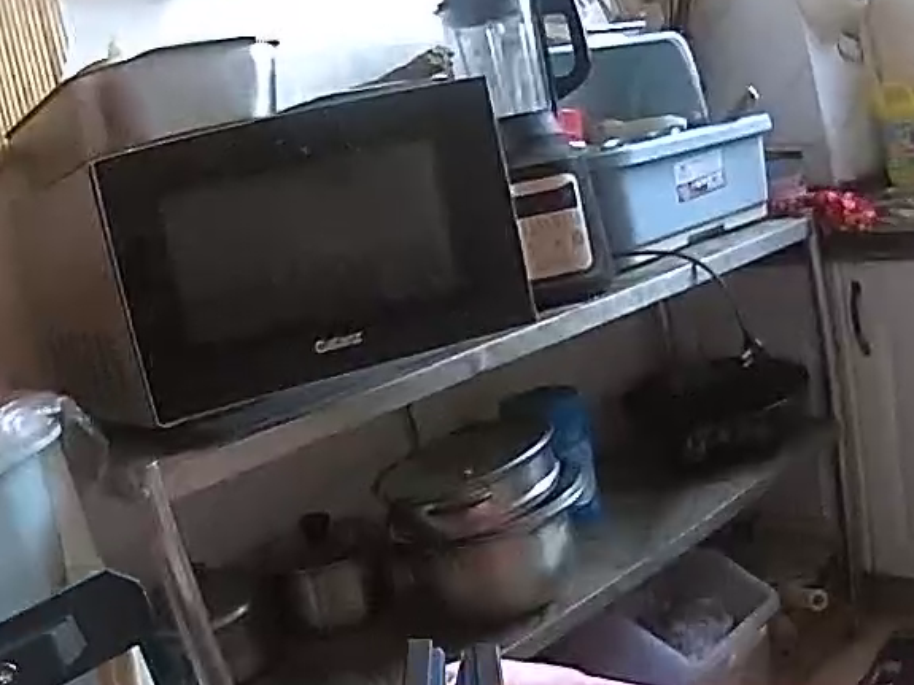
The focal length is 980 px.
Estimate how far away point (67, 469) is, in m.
0.880
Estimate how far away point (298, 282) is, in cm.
89.7
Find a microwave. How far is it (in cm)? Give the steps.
Position in the image: (240, 259)
Edge pixels: (236, 122), (310, 383)
Apparent size = √((310 − 236)² + (383 − 122)²) = 271 px
Real size ≈ 25.5 cm
Depth = focal length × real size ÷ apparent size = 980 × 25.5 ÷ 271 = 92.2 cm
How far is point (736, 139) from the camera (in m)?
1.444
